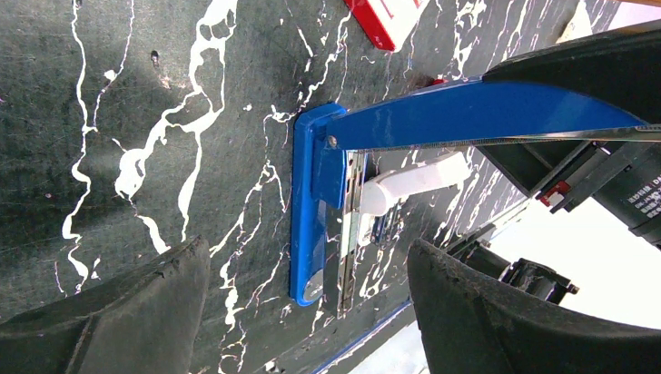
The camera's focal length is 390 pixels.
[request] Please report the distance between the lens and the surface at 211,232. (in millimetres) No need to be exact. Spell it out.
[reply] One hundred ninety-three millimetres.
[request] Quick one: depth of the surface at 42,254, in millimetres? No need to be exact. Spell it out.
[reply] One hundred thirty-five millimetres.
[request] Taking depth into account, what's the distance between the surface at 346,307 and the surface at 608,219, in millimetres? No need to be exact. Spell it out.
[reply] Six hundred sixty-two millimetres.
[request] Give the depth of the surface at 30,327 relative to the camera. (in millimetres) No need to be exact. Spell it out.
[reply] Sixty-one millimetres.
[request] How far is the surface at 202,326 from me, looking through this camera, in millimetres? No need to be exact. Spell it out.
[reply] Two hundred twenty-one millimetres.
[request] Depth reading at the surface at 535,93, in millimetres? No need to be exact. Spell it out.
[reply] One hundred twenty-four millimetres.
